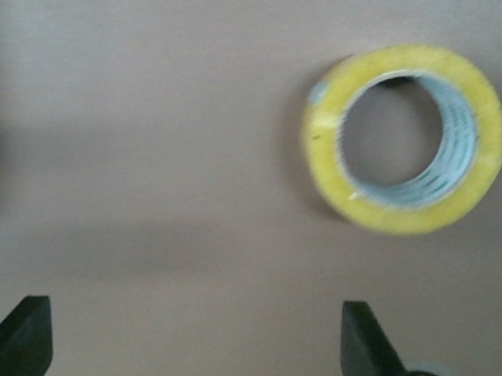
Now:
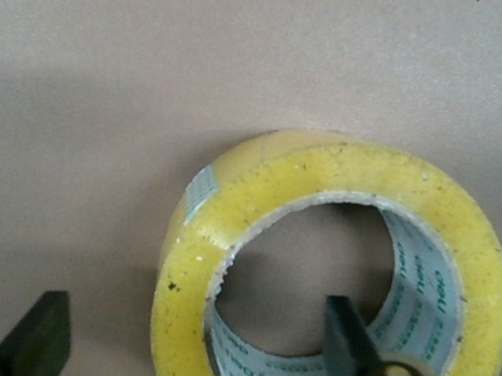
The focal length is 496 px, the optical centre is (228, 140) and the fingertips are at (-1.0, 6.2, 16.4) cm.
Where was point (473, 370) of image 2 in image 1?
[488, 155]
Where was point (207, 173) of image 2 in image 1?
[319, 85]
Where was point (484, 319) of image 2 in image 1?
[489, 124]
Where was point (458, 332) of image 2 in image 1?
[475, 134]
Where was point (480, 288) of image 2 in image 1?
[483, 107]
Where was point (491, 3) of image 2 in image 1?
out of view
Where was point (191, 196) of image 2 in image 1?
[314, 97]
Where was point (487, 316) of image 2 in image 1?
[490, 122]
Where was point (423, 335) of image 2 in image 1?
[461, 146]
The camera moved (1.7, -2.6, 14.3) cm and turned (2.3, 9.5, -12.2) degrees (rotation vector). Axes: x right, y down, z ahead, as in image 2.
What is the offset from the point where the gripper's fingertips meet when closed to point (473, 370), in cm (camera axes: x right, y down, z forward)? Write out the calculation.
Same point in image 1: (488, 155)
Lens distortion: small
With the camera's turn undone = (488, 155) rotated by (-2.3, -9.5, 12.2) degrees = (382, 216)
Parallax in y = 216 - 370 = -154 px
Pixels from centre = 216 - 140 = 76 px
Depth = (focal length * move down - pixels from centre * move ahead) / parallax = (496 * (-2.6) - 76 * 14.3) / (-154) = (-1289.6 - 1086.8) / (-154) = -2376.4 / (-154) = 15.4 cm
Right of the camera: about 7.7 cm
Down from the camera: about 7.3 cm
From the fingertips = (right, down, depth) - fingertips = (7.7, 7.3, 15.4) - (-1.0, 6.2, 16.4) = (8.7, 1.1, -1.0) cm
Between the fingers? no
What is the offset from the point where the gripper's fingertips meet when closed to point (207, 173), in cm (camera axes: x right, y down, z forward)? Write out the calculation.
Same point in image 1: (319, 85)
Lens distortion: small
With the camera's turn undone = (319, 85) rotated by (-2.3, -9.5, 12.2) degrees = (243, 117)
Parallax in y = 117 - 173 = -56 px
Pixels from centre = 117 - 140 = -23 px
Depth = (focal length * move down - pixels from centre * move ahead) / parallax = (496 * (-2.6) - (-23) * 14.3) / (-56) = (-1289.6 - (-328.9)) / (-56) = -960.7 / (-56) = 17.2 cm
Right of the camera = (x - centre x) * depth / focal length = (207 - 228) * 17.2 / 496 = -0.7 cm
Down from the camera = (y - centre y) * depth / focal length = (173 - 140) * 17.2 / 496 = 1.1 cm
From the fingertips = (right, down, depth) - fingertips = (-0.7, 1.1, 17.2) - (-1.0, 6.2, 16.4) = (0.3, -5.1, 0.8) cm
Between the fingers? no
